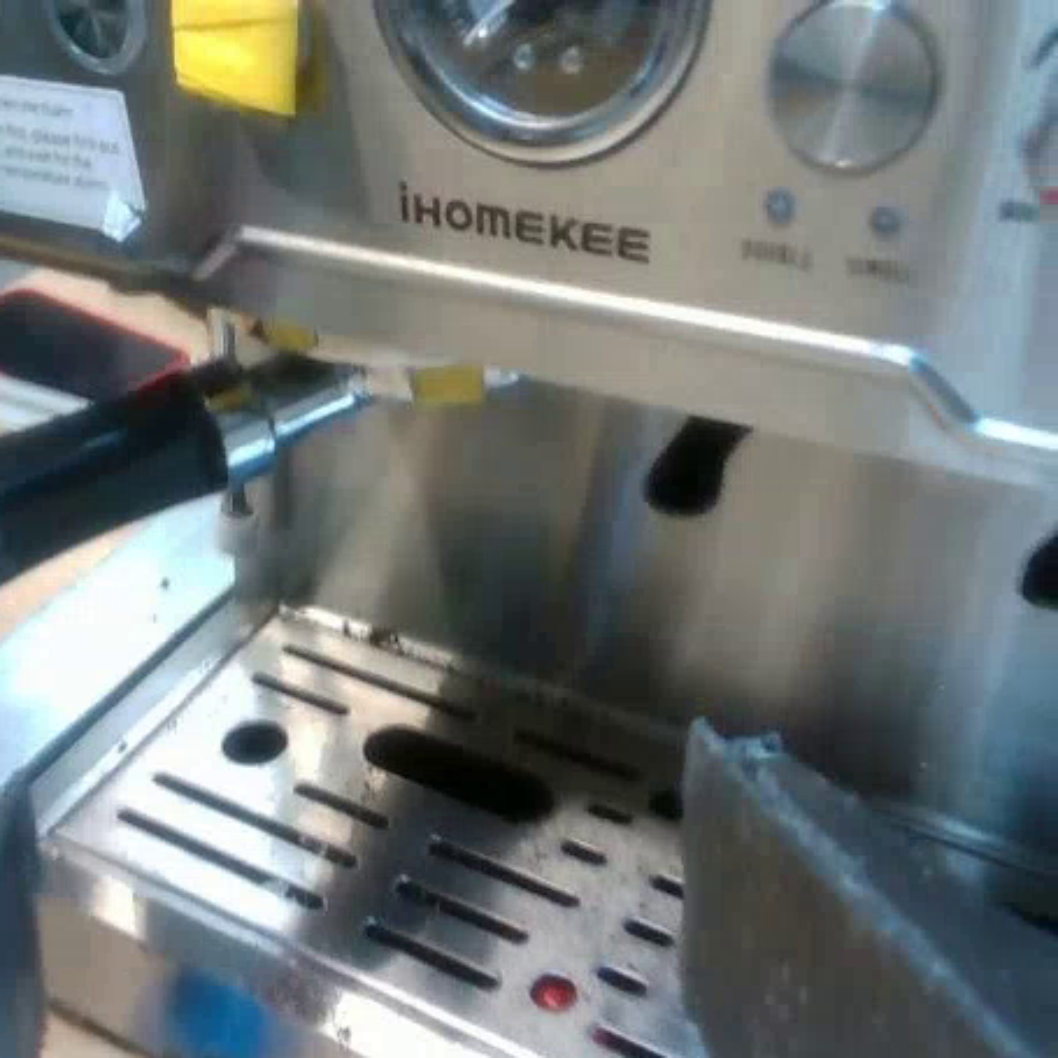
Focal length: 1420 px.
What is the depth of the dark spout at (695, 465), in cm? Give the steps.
Physical size ≈ 1.3 cm
Opposite edges: (663, 451), (724, 479)
Apparent size = √((724 - 663)² + (479 - 451)²) = 67 px
Distance from the camera = focal length · physical size / apparent size = 1420 · 1.3 / 67 = 27.6 cm
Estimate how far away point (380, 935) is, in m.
0.346
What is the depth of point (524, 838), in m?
0.367
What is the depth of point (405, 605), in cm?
42.7
